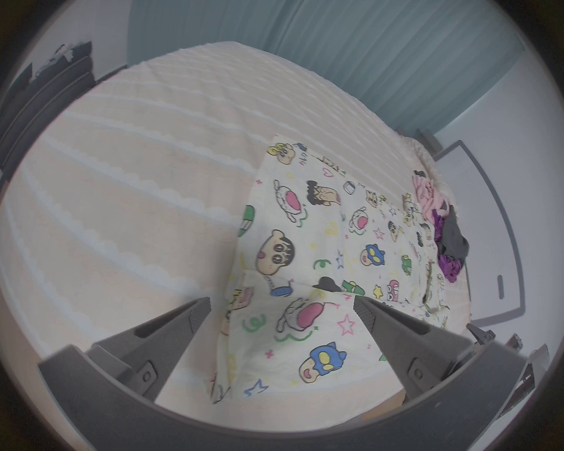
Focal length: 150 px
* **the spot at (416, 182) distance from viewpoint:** 52 centimetres.
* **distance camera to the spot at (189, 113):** 20 centimetres.
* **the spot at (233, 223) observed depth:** 16 centimetres.
